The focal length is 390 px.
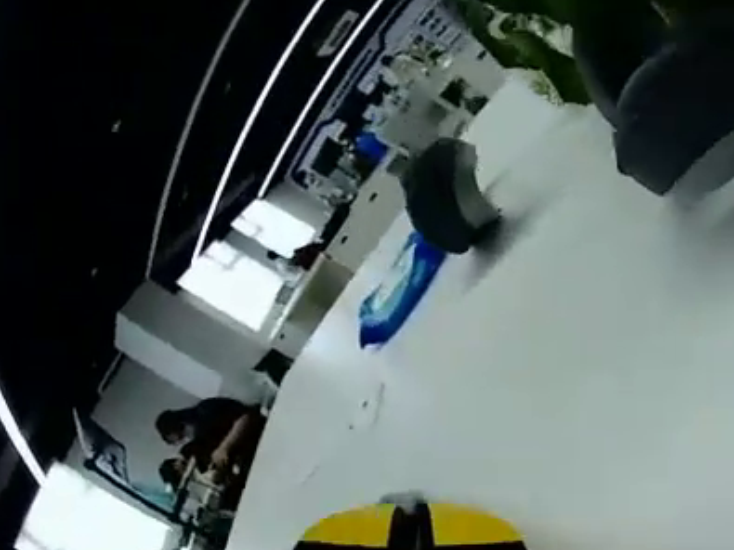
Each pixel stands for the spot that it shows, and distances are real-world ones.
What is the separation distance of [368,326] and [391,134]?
235.9cm

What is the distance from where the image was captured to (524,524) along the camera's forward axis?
153 millimetres

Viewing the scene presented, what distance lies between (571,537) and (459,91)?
2588 millimetres

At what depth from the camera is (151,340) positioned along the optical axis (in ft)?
13.137

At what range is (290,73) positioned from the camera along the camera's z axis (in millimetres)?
5464

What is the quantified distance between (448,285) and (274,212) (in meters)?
6.347

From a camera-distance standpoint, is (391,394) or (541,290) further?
(391,394)

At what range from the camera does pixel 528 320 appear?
0.254m

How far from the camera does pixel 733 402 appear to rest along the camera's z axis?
9.2 cm

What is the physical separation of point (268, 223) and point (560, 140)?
6229 millimetres

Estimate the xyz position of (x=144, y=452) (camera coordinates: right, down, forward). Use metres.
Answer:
(-2.641, 1.932, 3.652)

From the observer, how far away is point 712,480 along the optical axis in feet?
0.273

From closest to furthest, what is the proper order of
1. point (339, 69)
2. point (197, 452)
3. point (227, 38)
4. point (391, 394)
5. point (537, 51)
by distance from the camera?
point (537, 51)
point (391, 394)
point (197, 452)
point (227, 38)
point (339, 69)

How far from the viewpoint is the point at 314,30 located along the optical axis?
5109 mm

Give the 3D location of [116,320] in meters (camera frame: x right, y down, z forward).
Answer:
(-3.011, 0.436, 3.967)

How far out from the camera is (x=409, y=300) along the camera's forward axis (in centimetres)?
48.3

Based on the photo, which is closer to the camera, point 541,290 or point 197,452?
point 541,290

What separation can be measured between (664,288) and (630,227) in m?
0.060

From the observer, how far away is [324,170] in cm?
601.3

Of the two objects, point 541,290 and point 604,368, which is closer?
point 604,368

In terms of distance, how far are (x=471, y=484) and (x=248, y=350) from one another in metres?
4.588

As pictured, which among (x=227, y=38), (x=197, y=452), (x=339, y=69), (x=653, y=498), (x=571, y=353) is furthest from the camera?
(x=339, y=69)

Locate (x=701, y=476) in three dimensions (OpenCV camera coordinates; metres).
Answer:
(0.122, 0.069, 0.089)
